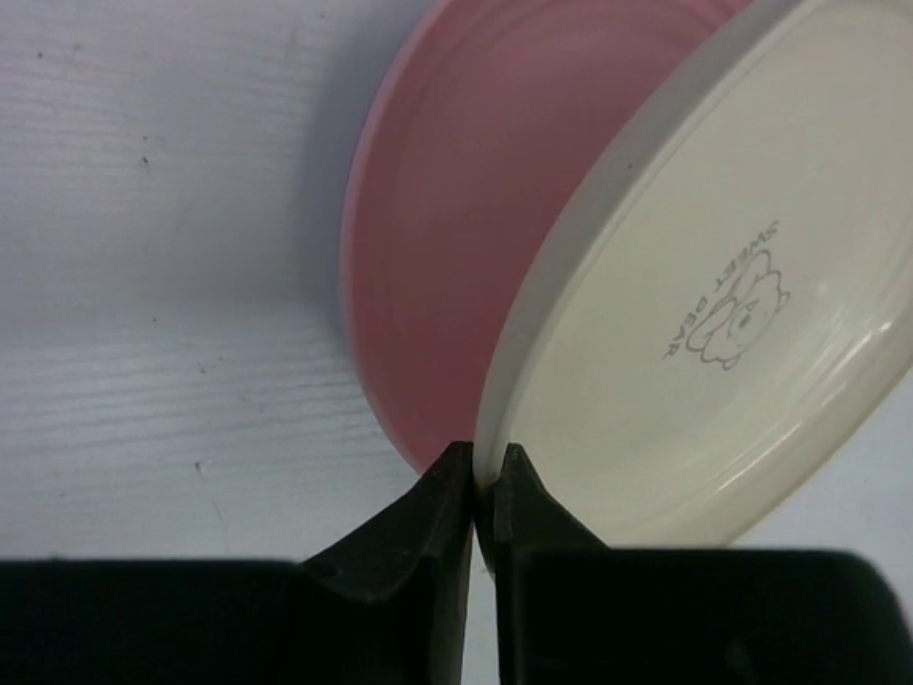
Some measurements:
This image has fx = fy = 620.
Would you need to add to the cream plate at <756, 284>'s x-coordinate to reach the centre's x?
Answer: No
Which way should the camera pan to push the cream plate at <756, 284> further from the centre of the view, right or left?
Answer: Left
